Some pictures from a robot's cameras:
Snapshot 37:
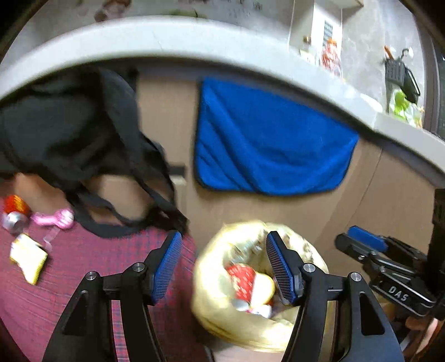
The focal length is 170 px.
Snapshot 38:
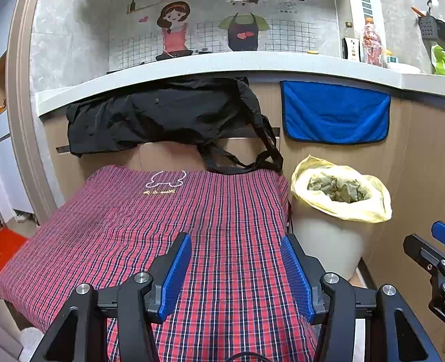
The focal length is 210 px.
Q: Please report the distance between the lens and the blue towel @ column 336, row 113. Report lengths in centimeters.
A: 49.8
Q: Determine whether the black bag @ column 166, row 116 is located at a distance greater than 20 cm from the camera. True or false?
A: true
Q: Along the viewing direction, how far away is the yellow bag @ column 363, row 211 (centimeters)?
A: 36.2
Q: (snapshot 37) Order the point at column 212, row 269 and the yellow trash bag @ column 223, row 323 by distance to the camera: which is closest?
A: yellow trash bag @ column 223, row 323
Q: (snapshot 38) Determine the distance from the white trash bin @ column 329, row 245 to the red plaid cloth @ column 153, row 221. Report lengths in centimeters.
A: 39.4
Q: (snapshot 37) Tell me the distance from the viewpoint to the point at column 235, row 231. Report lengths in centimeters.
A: 31.7
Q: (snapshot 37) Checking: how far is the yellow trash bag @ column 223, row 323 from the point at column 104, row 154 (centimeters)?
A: 28.3
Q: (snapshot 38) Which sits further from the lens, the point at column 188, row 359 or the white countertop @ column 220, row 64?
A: white countertop @ column 220, row 64
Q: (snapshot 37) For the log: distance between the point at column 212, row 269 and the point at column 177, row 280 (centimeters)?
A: 5.6
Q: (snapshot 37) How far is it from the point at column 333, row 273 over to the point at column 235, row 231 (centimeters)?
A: 35.9
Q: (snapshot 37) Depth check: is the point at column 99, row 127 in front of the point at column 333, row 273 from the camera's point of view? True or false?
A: true
